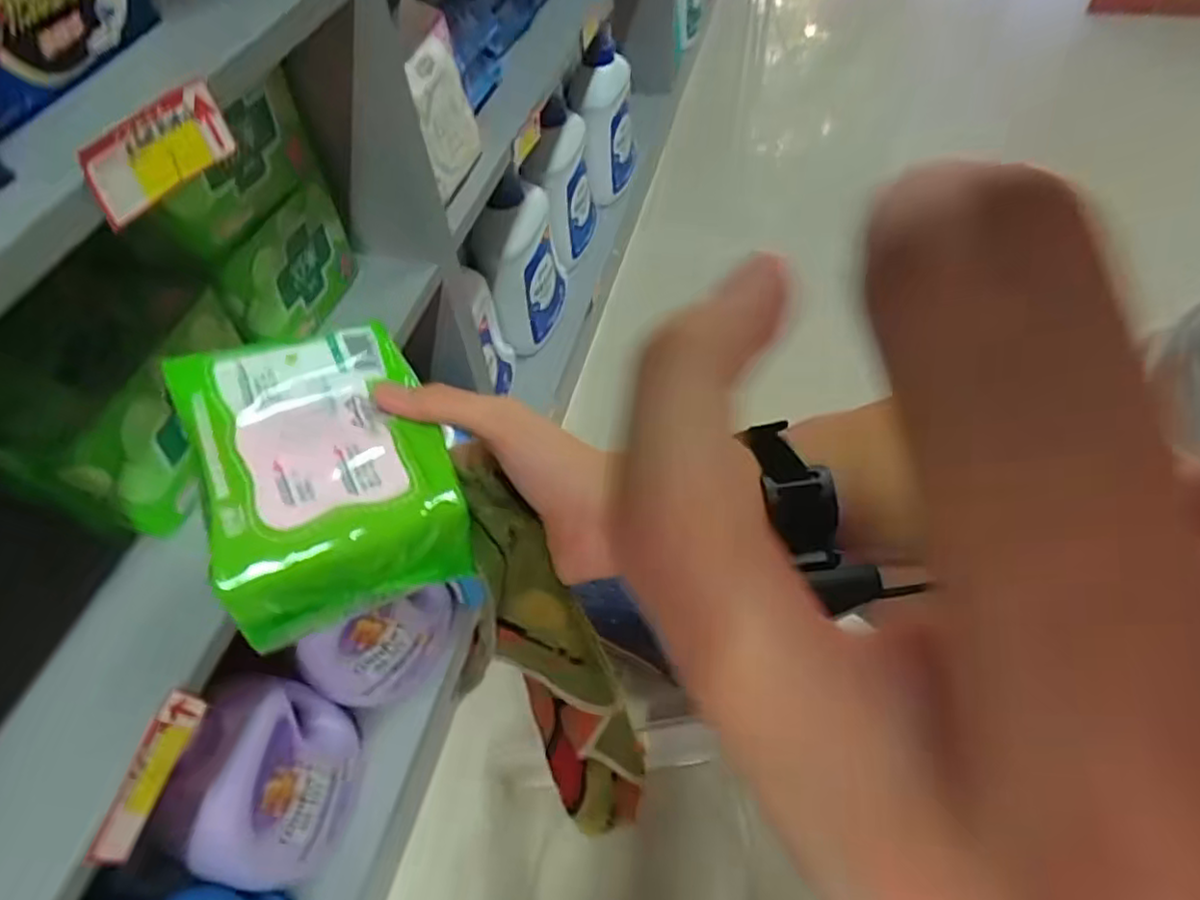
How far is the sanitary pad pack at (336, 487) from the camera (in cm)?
33.3
